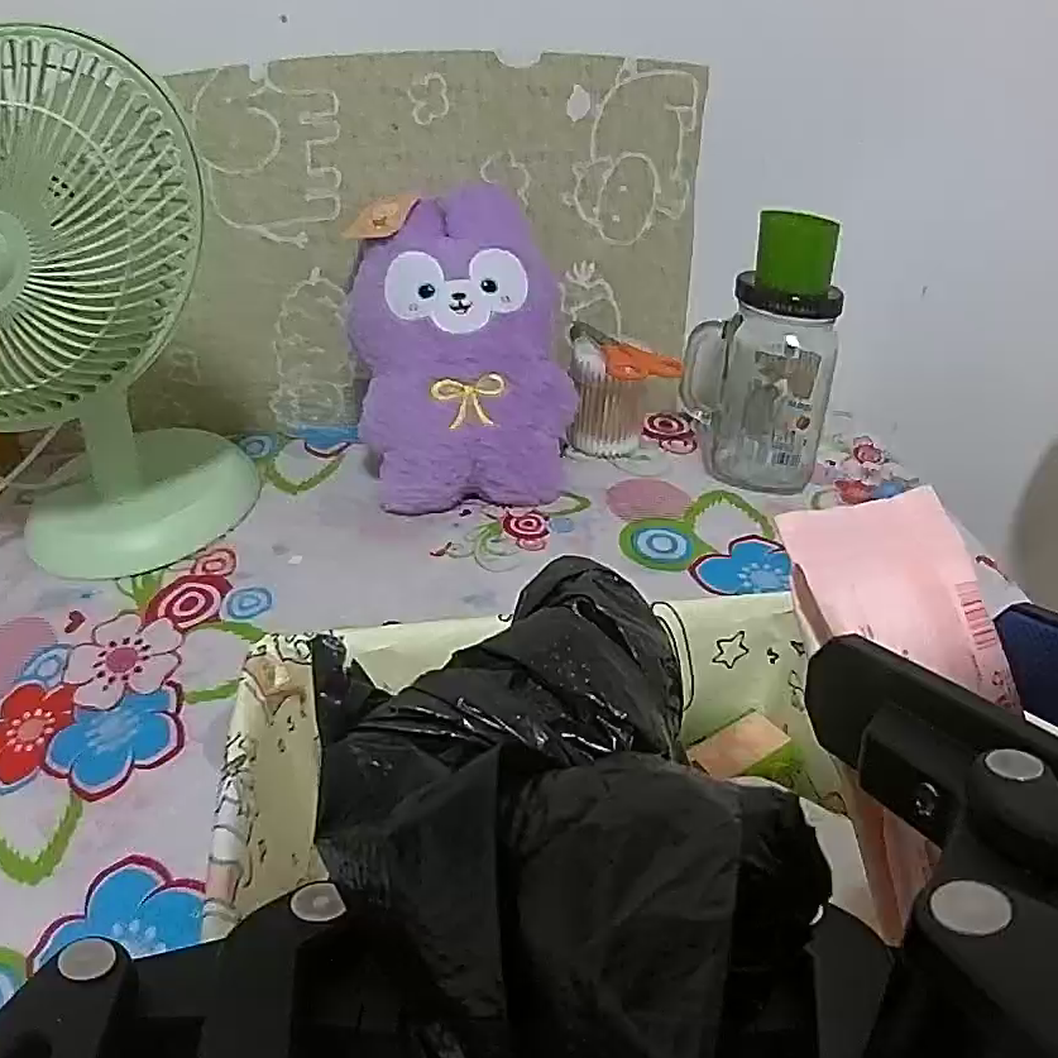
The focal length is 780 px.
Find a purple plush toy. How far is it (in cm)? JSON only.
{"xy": [459, 364], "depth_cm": 45.7}
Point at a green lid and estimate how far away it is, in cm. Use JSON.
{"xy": [798, 252], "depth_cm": 43.8}
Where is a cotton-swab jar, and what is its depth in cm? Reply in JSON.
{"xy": [611, 408], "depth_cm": 53.8}
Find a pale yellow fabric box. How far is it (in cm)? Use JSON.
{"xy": [238, 788], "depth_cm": 18.9}
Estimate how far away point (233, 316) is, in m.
0.530
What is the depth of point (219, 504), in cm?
46.7
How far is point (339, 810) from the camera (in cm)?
7.3
